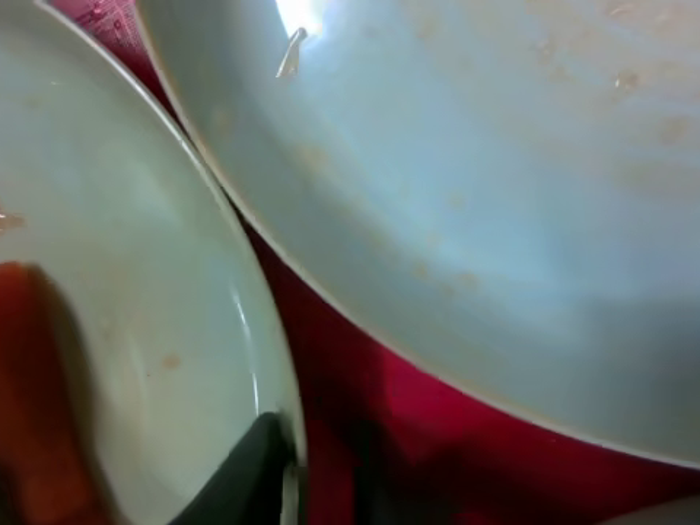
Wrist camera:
Input: Estimate depth: the spot at [674, 480]. (in millimeters) A rough figure will do. Number only.
Output: 90
Input: Please tell me the depth of the spot at [298, 387] as seen from the camera. (in millimeters) A rough figure will do. Number only.
Output: 94
Input: Camera-to-spot at [225, 66] range in millimeters? A rough figure will do. Number only.
Output: 84
